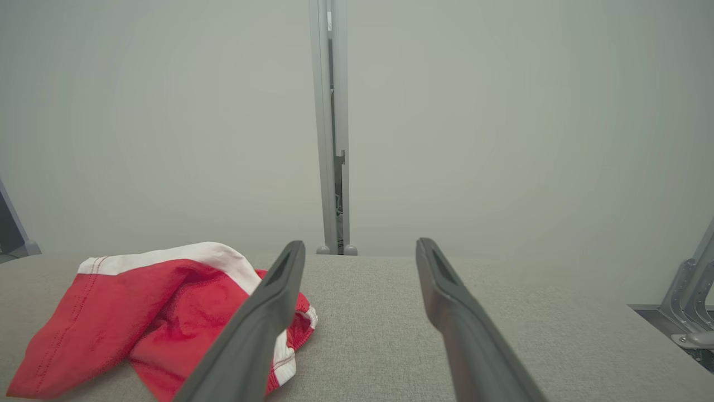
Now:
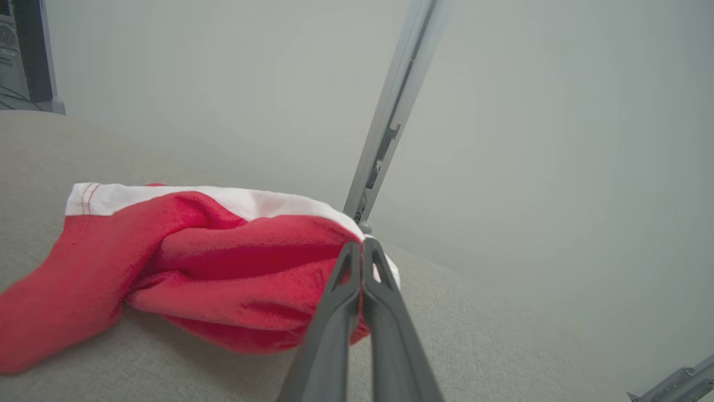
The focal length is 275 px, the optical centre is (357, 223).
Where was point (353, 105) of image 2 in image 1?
[297, 148]
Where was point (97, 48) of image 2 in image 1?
[52, 183]
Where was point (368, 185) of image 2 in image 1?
[338, 211]
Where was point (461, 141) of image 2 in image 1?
[401, 143]
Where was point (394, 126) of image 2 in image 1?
[339, 153]
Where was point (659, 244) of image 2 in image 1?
[607, 162]
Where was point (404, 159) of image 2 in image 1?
[360, 177]
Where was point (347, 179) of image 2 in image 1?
[317, 213]
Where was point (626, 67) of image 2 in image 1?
[509, 30]
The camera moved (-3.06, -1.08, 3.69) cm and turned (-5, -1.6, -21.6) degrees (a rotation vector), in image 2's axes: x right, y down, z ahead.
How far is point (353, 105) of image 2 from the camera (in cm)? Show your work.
Match in image 1: (297, 148)
Lens distortion: small
With the camera's turn undone = (297, 148) rotated by (5, 1.6, 21.6) degrees = (340, 106)
Shift in x = 340 - 353 = -13 px
Pixels from centre = 340 - 357 = -17 px
Depth = (focal length * move right - pixels from centre * move ahead) / shift = (275 * (-3.06) - (-17) * 3.69) / (-13) = (-841.5 - (-62.73)) / (-13) = -778.77 / (-13) = 59.9 cm
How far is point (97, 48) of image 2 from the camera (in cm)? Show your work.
Match in image 1: (52, 183)
Lens distortion: too large to triangulate
Depth ≈ 67.7 cm
